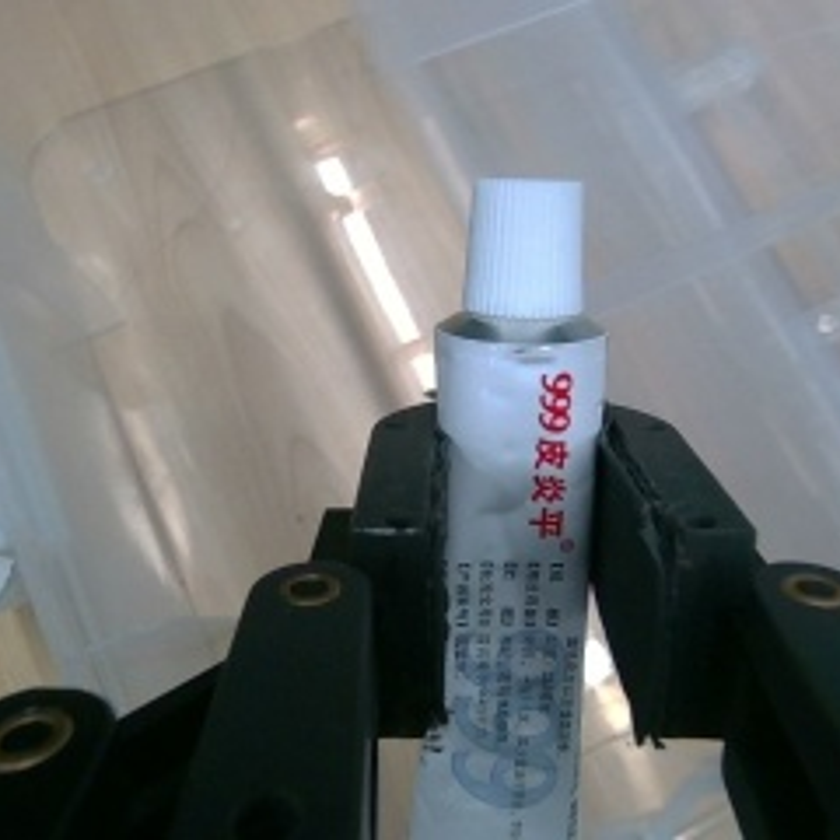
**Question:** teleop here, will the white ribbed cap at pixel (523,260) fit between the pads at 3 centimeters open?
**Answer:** yes

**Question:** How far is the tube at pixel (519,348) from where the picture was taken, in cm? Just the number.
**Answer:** 9

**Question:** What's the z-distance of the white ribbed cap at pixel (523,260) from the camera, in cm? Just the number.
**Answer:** 9

